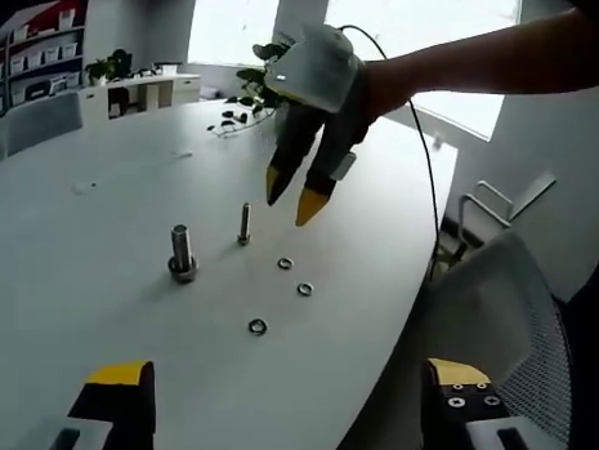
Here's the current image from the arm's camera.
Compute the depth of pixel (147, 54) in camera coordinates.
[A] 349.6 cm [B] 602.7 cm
A

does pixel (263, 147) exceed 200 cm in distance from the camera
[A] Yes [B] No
B

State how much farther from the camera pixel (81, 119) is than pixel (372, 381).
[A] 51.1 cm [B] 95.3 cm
A

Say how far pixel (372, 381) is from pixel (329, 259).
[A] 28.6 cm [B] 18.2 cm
B

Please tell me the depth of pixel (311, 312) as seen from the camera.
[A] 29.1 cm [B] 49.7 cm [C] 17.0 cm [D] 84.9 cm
A

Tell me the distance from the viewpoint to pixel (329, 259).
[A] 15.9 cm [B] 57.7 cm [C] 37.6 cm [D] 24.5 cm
C

